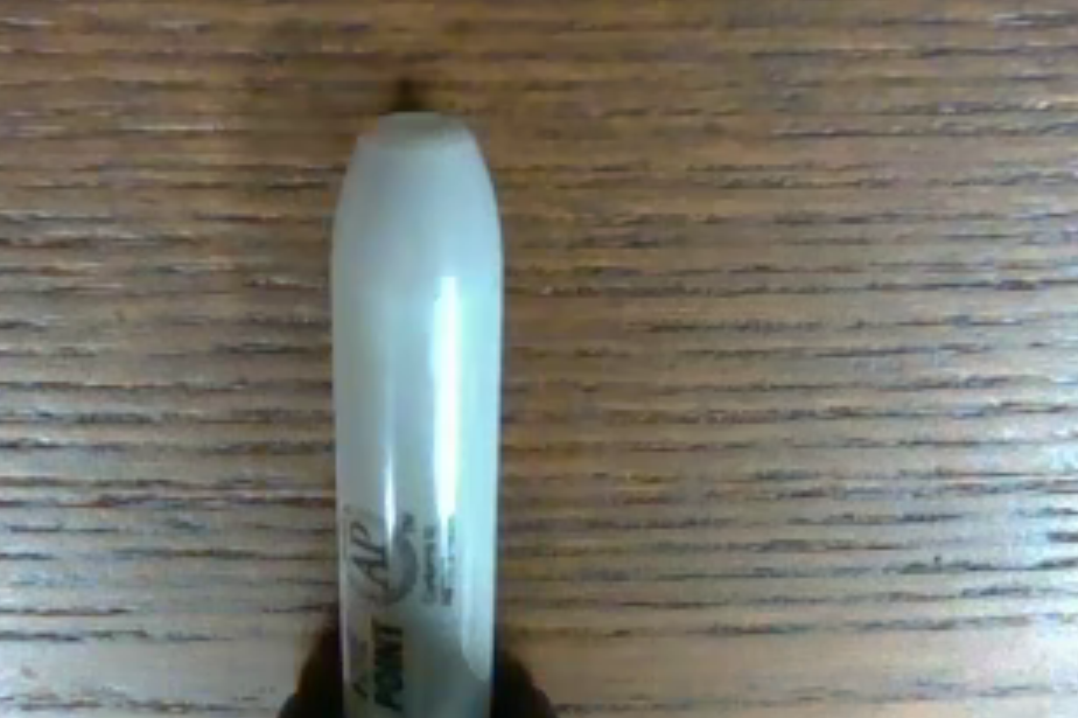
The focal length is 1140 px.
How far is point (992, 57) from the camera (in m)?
0.074
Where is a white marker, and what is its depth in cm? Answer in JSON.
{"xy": [414, 229], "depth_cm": 7.1}
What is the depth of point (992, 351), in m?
0.082
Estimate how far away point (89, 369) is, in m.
0.085
